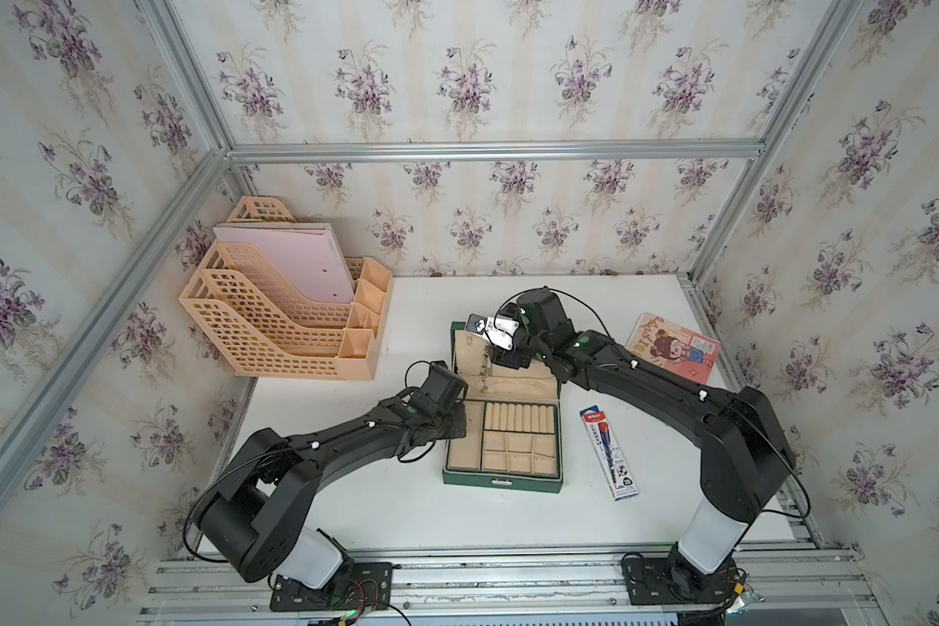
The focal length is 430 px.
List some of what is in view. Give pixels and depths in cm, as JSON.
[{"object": "pink folder in organizer", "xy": [314, 269], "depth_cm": 97.0}, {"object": "peach plastic file organizer", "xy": [241, 305], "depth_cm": 95.9}, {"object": "boxed pen pack", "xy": [621, 484], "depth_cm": 84.8}]
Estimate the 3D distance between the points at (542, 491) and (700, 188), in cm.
81.8
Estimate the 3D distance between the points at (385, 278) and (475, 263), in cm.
25.6
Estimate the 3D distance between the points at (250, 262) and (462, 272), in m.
0.549
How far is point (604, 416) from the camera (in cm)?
94.4
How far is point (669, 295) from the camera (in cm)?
121.2
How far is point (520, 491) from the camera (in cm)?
84.9
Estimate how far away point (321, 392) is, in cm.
99.4
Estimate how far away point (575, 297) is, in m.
0.711
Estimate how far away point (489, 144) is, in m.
0.979
